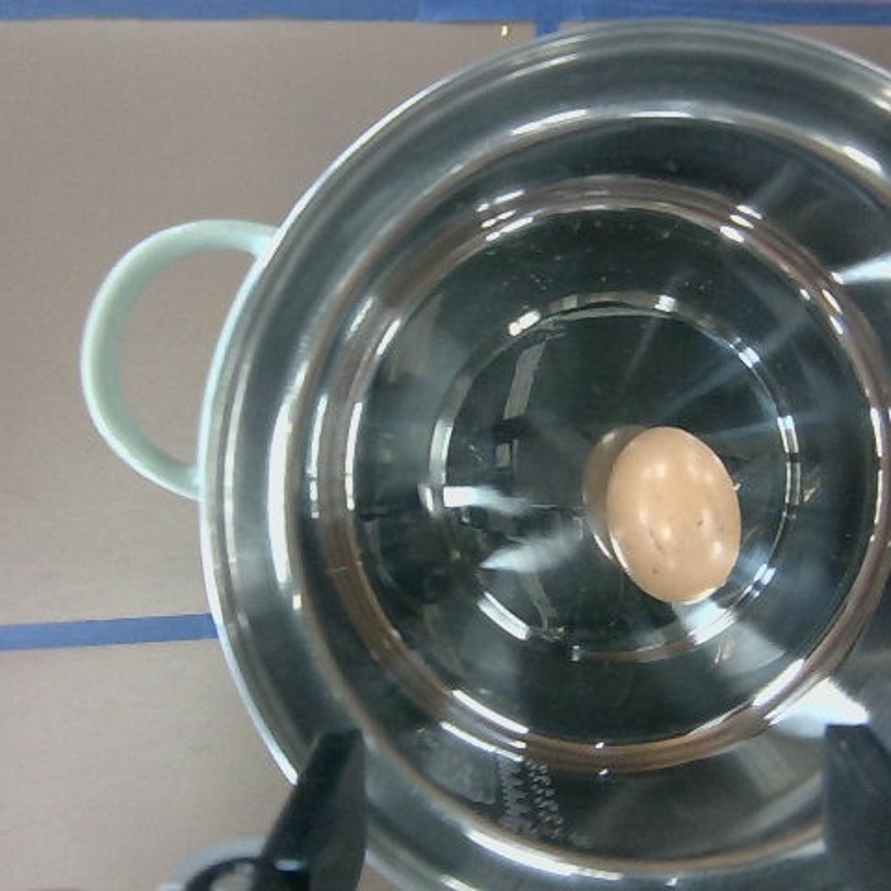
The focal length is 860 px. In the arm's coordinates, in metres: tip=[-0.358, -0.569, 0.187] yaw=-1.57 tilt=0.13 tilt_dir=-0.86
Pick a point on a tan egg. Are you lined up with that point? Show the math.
Tan egg: pixel (674, 524)
Where the gripper would land: (518, 604)
Offset right in the image ≈ 0.043 m
Offset up in the image ≈ 0.032 m
Image right, in the arm's axes = (cos(yaw), sin(yaw)) = (cos(-1.57), sin(-1.57)) = (0.001, -1.000)
Image up, in the arm's axes = (-sin(yaw), cos(yaw)) = (1.000, 0.001)
Move = offset right * image right + offset up * image up = 0.043 * (0.001, -1.000) + 0.032 * (1.000, 0.001) = (0.032, -0.043) m
Goal = tip + move = (-0.358, -0.569) + (0.032, -0.043) = (-0.326, -0.612) m
Distance to move = sqrt(0.032^2 + (-0.043)^2) = 0.054 m
Lined up (within 0.02 m)? 0.054 >= 0.02, so no
